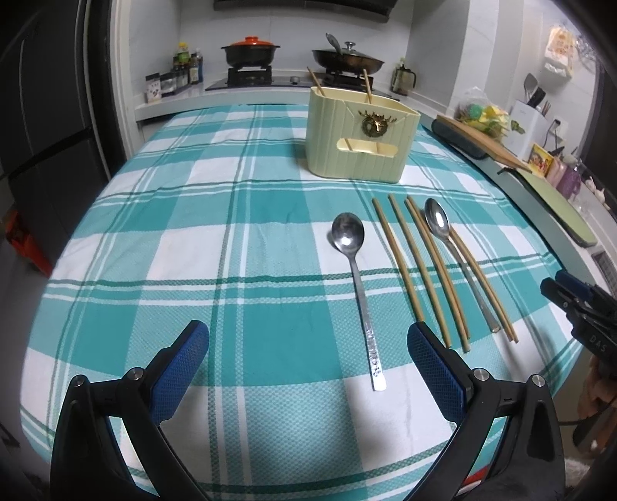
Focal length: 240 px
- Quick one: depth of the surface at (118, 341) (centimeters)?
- 14.8 centimeters
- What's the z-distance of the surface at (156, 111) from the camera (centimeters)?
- 56.7 centimeters
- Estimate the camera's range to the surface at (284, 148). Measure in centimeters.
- 40.9 centimeters
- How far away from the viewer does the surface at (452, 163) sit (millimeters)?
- 483 millimeters
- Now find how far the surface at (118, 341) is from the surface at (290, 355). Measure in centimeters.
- 15.1 centimeters
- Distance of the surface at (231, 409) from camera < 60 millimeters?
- No
